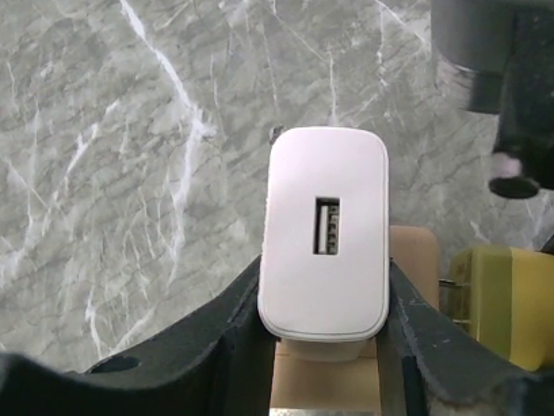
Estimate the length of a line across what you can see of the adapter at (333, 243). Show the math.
Actual span ≈ 2.6 cm
Endpoints: (263, 243), (388, 243)
Span in the image = 388 - 263 = 125 px
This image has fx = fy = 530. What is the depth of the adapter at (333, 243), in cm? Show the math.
Distance from the camera = focal length * actual span / span in the image = 530 * 2.6 / 125 = 11.0 cm
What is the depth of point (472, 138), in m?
0.25
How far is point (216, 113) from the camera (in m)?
0.26
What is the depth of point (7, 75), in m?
0.27
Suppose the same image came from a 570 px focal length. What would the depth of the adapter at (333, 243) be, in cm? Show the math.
Distance from the camera = focal length * actual span / span in the image = 570 * 2.6 / 125 = 11.9 cm
